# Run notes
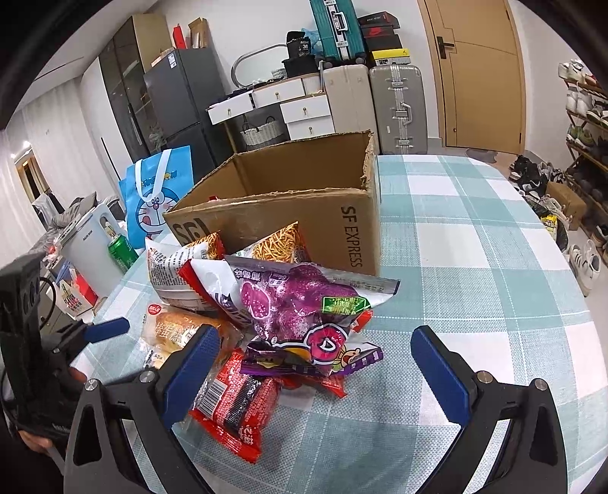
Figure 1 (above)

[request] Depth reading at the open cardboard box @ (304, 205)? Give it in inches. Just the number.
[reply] 6
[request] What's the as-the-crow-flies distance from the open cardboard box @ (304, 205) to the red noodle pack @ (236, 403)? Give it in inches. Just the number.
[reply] 5
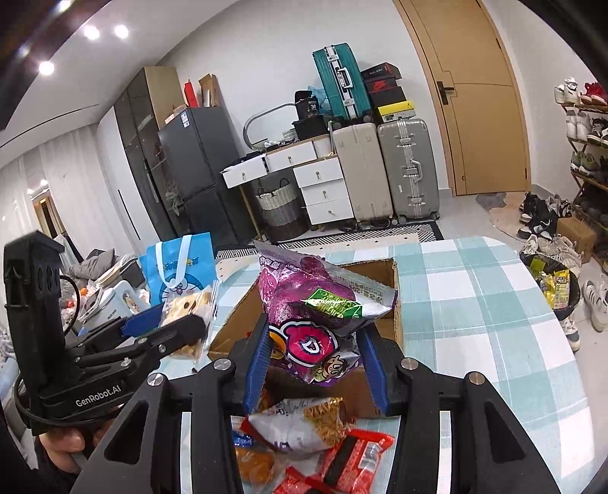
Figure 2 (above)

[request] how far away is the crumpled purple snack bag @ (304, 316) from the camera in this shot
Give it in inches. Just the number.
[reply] 4
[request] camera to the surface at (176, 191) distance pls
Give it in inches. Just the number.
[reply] 92
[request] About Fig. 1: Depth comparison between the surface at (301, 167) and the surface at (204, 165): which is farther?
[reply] surface at (204, 165)
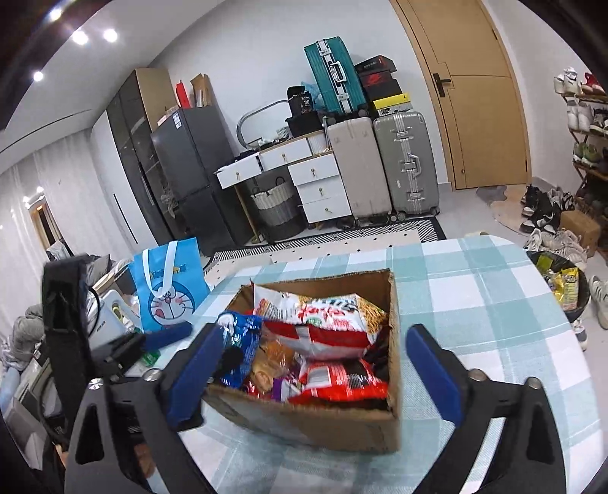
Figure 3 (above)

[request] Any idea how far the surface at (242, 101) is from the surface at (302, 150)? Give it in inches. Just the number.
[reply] 46
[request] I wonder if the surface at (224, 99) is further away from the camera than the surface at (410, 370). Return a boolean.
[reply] True
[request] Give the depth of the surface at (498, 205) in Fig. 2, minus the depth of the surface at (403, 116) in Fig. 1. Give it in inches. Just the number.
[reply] 12
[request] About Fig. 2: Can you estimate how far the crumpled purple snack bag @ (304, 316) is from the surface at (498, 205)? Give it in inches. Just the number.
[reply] 99
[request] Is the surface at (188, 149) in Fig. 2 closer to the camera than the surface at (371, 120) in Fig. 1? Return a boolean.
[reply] False
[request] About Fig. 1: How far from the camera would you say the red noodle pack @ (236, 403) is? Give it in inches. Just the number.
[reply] 5
